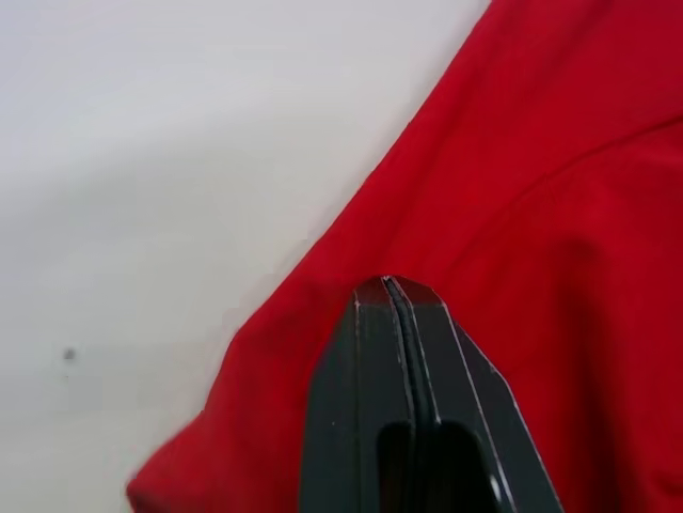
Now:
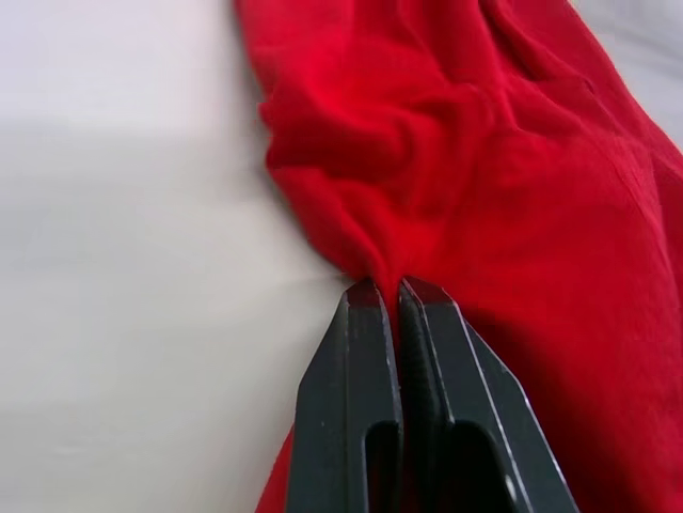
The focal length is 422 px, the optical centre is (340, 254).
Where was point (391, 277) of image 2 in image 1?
moved
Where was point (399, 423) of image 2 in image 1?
on the gripper
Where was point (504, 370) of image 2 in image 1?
on the gripper
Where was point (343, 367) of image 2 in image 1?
on the gripper
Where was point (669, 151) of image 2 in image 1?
out of view
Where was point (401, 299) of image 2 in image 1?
on the gripper
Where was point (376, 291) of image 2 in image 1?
on the gripper
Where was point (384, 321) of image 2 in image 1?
on the gripper
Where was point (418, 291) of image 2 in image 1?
on the gripper
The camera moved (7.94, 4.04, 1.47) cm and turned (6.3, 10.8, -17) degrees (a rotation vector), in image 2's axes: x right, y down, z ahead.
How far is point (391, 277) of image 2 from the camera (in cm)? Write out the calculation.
Same point in image 1: it moved, so can't triangulate
Depth by eye: about 9.1 cm
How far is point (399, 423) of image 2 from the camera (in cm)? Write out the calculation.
Same point in image 1: it moves with the camera, so can't triangulate
Depth by eye: about 5.7 cm
